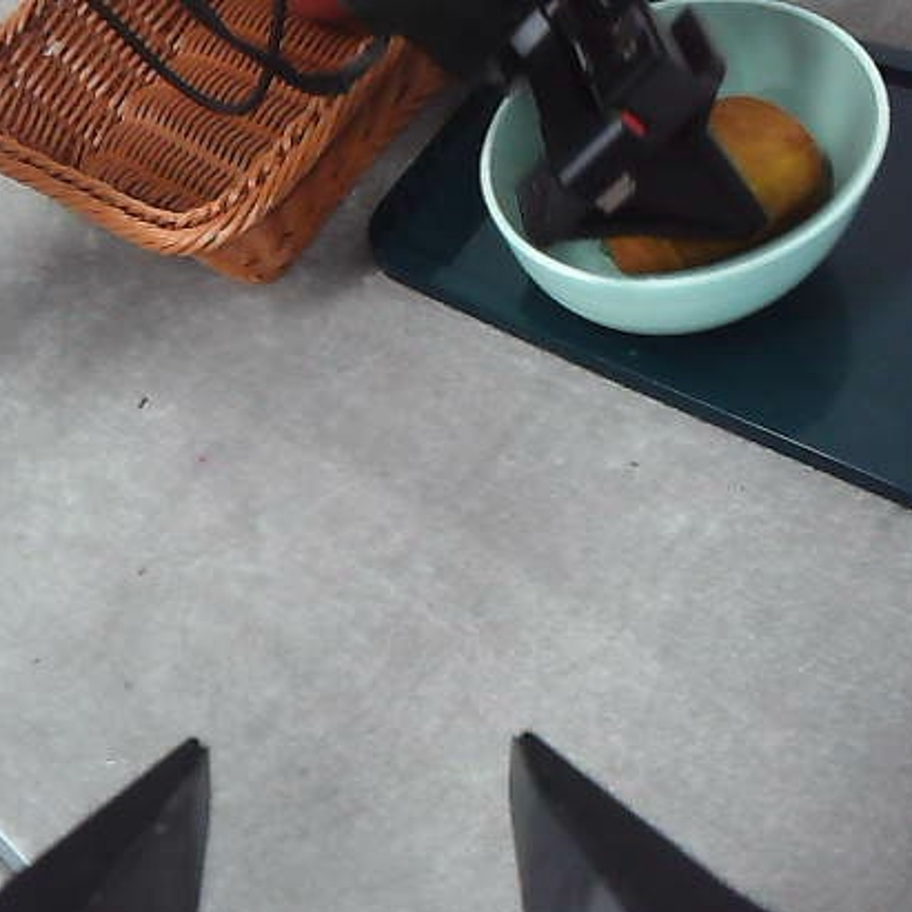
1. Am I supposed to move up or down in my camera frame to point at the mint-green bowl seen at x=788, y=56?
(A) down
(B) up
(B) up
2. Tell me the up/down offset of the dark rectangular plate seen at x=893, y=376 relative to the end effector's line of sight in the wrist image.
0.003 m up.
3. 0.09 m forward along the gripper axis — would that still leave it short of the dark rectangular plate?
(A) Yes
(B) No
(A) Yes
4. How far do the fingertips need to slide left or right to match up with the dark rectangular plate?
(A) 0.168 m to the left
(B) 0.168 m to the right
(B) 0.168 m to the right
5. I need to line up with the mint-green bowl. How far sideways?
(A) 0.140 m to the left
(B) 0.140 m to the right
(B) 0.140 m to the right
